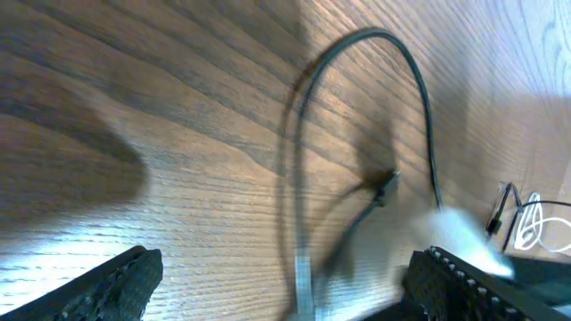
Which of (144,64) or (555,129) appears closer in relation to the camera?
(144,64)

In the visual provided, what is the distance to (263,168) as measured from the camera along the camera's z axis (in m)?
0.148

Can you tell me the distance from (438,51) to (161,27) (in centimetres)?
21.0

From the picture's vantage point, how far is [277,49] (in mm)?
138

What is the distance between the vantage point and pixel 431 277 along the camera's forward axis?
0.290 feet

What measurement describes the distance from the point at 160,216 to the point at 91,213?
0.97 inches

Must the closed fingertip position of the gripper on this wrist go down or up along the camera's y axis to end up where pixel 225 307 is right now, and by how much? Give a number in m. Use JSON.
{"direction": "down", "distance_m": 0.044}

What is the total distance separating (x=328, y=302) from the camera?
0.211m

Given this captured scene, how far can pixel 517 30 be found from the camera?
32.5 cm

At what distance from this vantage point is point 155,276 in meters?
0.099

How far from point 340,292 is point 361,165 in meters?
0.099

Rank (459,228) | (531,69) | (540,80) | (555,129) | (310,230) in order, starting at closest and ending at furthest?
(310,230), (459,228), (531,69), (540,80), (555,129)

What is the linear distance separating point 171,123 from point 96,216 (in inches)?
1.73

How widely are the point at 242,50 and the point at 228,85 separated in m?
0.016

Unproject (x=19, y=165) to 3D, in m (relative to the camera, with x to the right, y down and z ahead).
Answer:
(-0.084, 0.001, 0.090)

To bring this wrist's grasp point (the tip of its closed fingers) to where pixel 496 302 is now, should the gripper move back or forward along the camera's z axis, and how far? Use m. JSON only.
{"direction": "back", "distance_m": 0.033}

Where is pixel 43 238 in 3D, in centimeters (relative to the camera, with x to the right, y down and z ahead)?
(-8.3, 2.6, 9.8)

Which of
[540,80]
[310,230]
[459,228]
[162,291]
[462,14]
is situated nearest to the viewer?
[162,291]

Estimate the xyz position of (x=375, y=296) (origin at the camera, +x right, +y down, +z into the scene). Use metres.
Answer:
(0.076, 0.119, 0.252)

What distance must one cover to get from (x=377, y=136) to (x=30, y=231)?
7.41 inches

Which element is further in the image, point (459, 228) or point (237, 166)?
point (459, 228)

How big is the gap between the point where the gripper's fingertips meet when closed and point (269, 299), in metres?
0.092

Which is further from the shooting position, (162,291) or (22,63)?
(162,291)

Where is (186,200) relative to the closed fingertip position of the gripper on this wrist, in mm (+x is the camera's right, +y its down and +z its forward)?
(-43, -17, 31)

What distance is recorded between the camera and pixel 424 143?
0.246 m

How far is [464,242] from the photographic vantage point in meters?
0.372

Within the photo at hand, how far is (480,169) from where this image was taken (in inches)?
13.66
